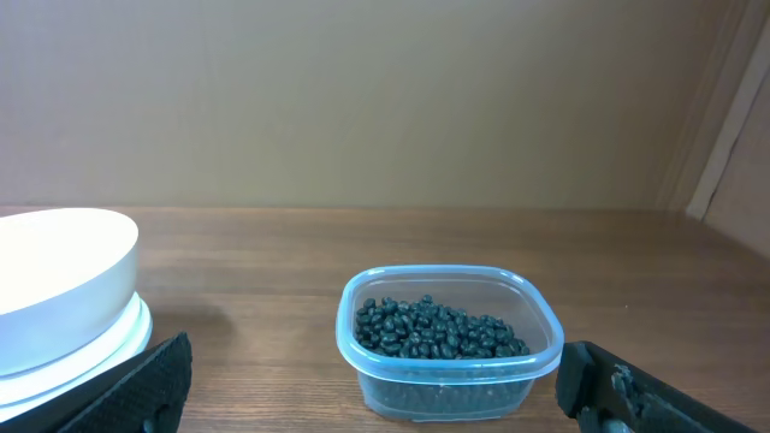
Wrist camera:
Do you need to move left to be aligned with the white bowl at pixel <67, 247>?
Yes
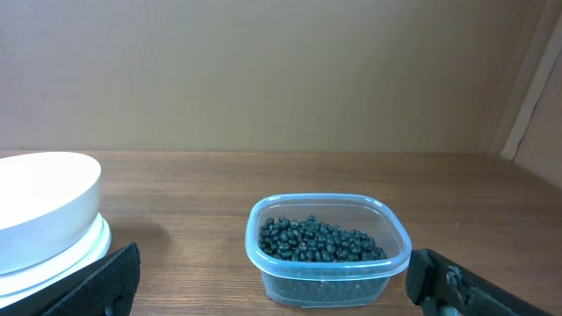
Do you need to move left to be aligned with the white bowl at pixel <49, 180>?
Yes
